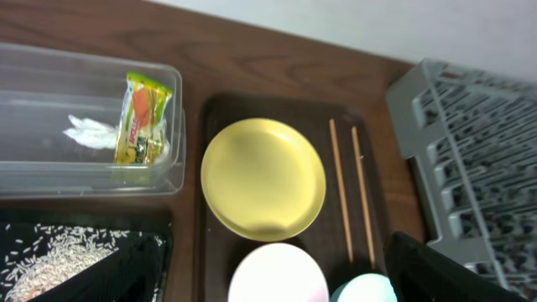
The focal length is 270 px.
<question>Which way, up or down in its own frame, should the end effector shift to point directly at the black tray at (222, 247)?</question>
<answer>down</answer>
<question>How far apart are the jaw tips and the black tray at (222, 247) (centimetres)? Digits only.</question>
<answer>28.1</answer>
